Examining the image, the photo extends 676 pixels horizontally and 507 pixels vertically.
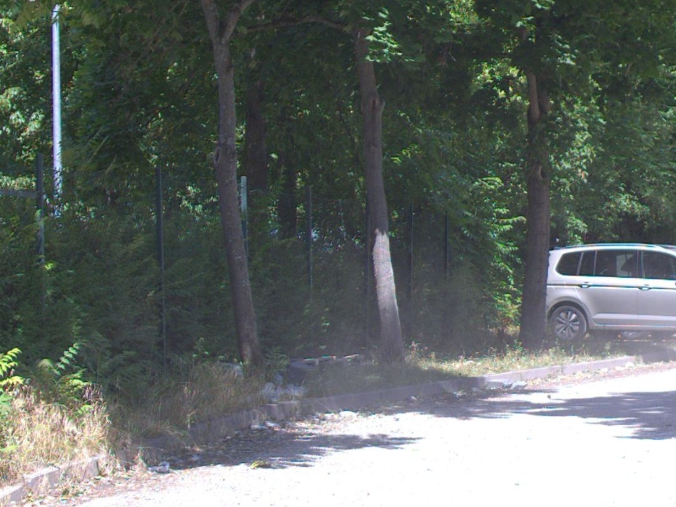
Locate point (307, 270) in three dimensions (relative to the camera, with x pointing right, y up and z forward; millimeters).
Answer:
(-329, -182, 23058)

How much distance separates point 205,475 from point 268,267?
7.46m

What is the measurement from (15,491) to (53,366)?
1580mm

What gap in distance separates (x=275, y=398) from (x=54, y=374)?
4.24 meters

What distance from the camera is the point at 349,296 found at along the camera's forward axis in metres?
24.9

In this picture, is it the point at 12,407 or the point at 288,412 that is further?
the point at 288,412

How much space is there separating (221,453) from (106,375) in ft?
3.39

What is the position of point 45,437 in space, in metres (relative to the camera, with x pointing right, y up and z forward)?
(-1.80, -1.12, 13.13)

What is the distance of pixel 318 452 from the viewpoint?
51.0ft

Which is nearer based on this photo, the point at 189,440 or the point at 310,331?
the point at 189,440

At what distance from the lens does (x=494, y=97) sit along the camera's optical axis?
2817 centimetres

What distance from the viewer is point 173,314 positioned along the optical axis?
61.1 ft

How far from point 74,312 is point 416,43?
23.6 ft

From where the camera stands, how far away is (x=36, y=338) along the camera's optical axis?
1548 cm

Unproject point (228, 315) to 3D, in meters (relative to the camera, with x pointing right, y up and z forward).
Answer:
(-1.04, -0.59, 20.38)

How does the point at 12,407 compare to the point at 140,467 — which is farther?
the point at 140,467

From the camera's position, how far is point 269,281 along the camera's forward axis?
21706 mm

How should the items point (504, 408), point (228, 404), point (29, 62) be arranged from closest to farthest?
point (228, 404) → point (504, 408) → point (29, 62)

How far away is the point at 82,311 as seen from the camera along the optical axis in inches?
630

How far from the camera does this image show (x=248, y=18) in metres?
20.9

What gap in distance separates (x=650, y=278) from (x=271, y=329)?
16614 mm

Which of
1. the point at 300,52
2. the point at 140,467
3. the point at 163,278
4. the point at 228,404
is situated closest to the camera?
the point at 140,467

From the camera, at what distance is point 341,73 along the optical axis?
1027 inches
